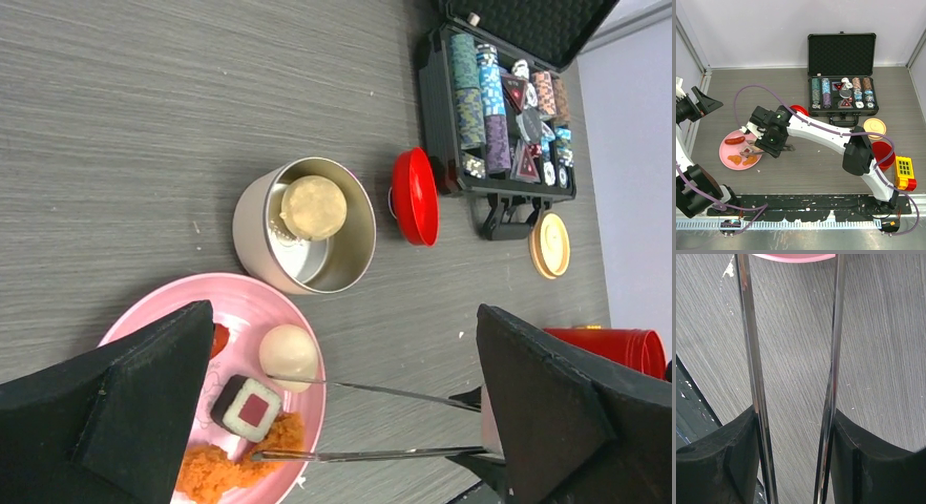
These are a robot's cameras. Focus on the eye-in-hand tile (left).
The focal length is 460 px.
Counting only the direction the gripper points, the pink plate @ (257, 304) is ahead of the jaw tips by 13.2 cm.
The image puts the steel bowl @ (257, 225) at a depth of 35.3 cm.
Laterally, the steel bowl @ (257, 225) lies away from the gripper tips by 6.9 cm to the left.
